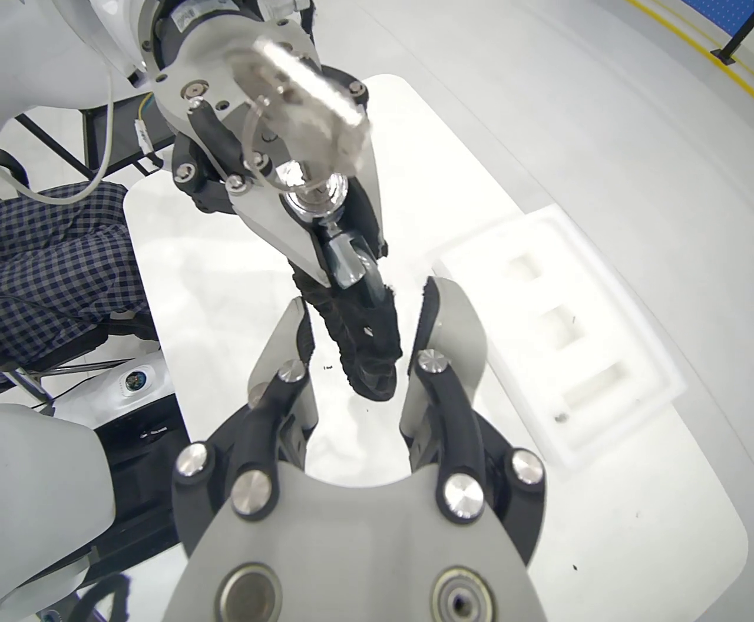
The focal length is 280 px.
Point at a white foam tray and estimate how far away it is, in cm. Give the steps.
Position in the image: (582, 366)
Endpoints: (499, 225), (623, 435)
Span in pixels = sqrt((623 - 499)^2 + (435 - 225)^2) = 244 px
Physical span ≈ 31.1 cm
Distance from the camera = focal length * physical span / span in pixels = 280 * 31.1 / 244 = 35.7 cm
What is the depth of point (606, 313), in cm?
36.6
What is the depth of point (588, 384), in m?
0.342
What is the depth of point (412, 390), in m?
0.086
